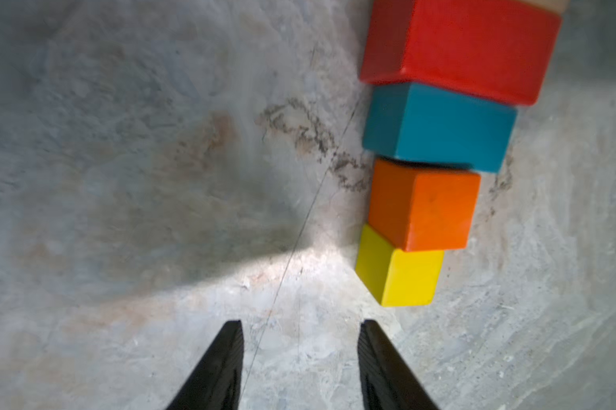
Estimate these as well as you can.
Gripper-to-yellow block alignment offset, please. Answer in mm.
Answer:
Move 42 mm right and 8 mm up.
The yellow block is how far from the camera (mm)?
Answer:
109 mm, roughly.
